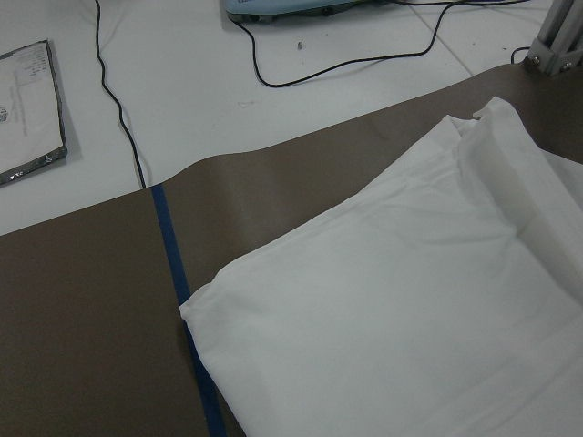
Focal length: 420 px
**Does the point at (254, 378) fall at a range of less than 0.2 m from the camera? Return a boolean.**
false

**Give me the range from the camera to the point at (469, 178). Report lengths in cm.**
35

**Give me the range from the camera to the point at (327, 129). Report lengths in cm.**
39

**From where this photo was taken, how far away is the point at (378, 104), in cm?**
54

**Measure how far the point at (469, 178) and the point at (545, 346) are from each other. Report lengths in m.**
0.14

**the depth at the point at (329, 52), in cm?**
60

